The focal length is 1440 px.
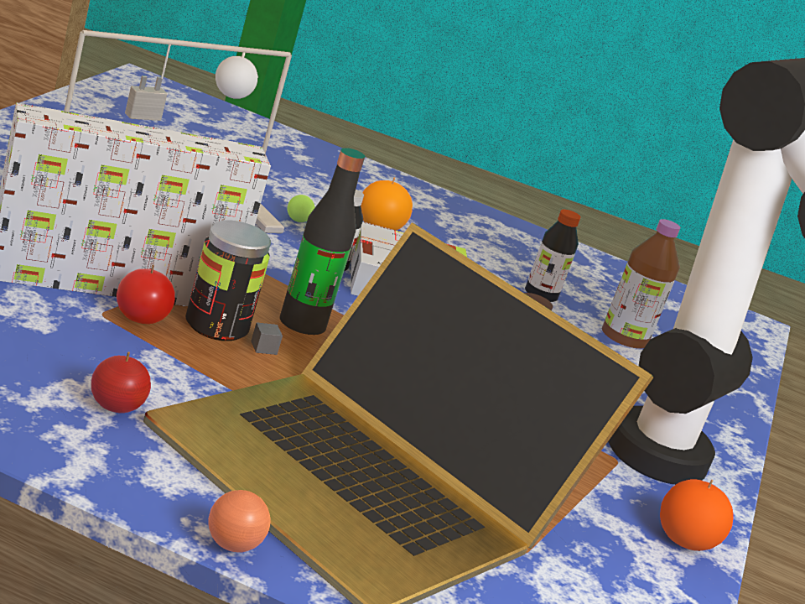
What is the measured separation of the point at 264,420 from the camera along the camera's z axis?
153.4 centimetres

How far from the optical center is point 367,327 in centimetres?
163.6

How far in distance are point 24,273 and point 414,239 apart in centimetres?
45.2

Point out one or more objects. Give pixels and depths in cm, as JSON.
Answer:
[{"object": "bottle", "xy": [324, 251], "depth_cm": 172.2}, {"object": "laptop", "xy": [417, 429], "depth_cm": 156.5}]

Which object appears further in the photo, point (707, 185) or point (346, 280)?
point (707, 185)

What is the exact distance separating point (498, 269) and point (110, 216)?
0.679 meters

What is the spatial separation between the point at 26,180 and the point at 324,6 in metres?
3.080

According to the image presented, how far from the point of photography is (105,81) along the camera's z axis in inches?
93.41

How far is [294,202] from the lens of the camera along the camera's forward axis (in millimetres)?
2057

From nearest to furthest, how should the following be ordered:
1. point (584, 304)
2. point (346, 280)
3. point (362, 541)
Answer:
point (362, 541)
point (346, 280)
point (584, 304)

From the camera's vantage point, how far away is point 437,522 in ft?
4.767

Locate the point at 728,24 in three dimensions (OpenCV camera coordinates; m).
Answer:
(0.981, -0.834, 4.345)

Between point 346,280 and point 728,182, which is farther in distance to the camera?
point 346,280

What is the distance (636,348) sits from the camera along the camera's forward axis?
2027 mm

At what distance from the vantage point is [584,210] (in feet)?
15.051

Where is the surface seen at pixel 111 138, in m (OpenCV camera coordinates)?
(-0.325, -0.183, 1.616)

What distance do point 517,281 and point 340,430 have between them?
0.632 m

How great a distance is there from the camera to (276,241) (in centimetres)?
199.6
